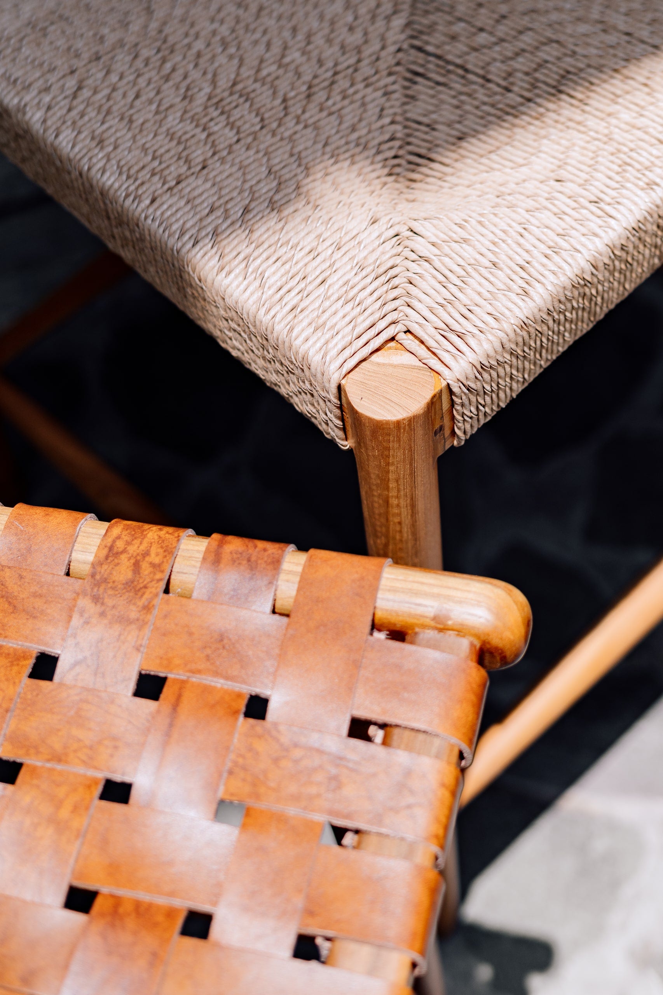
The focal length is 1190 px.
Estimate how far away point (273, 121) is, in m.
0.702
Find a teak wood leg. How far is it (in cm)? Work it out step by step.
Position in the image: (398, 452)
Edge pixels: (389, 342), (409, 565)
Span in pixels = √((409 − 389)² + (565 − 342)²) = 224 px
Actual span ≈ 11.4 cm
Depth = focal length × actual span / span in pixels = 1190 × 11.4 / 224 = 60.6 cm
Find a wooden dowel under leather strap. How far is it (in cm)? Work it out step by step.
Position in the image: (394, 602)
Edge pixels: (0, 526), (529, 622)
Span in pixels = √((529 − 0)² + (622 − 526)²) = 538 px
Actual span ≈ 26.2 cm
Depth = focal length × actual span / span in pixels = 1190 × 26.2 / 538 = 58.0 cm
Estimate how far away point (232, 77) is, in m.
0.729
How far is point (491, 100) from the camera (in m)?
0.703
